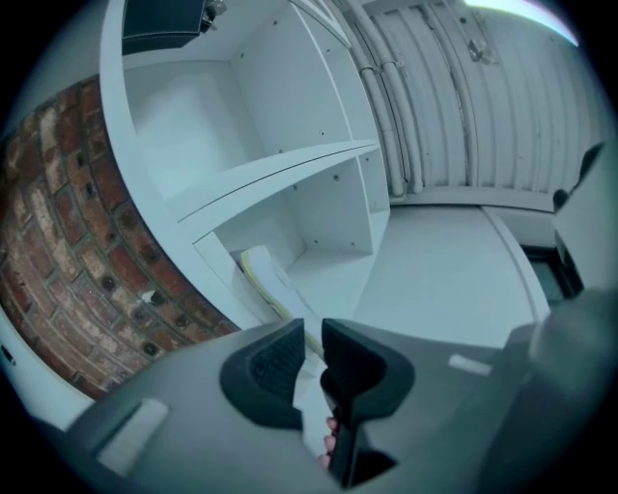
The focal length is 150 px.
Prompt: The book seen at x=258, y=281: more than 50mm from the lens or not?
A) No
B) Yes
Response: B

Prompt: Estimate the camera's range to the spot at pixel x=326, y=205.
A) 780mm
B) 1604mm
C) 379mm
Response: C

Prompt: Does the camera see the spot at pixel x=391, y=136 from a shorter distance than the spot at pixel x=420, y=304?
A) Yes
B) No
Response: B

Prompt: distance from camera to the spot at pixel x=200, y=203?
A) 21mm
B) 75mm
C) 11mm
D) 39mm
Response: B

